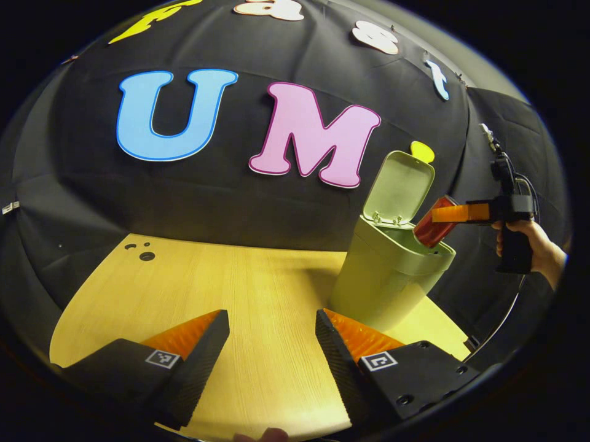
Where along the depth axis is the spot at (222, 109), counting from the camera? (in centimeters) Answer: 38.6 cm
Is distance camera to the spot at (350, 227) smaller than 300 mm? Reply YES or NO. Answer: NO
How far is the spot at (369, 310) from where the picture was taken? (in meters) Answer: 0.356 m
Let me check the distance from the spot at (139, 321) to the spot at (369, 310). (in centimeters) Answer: 49.2 cm
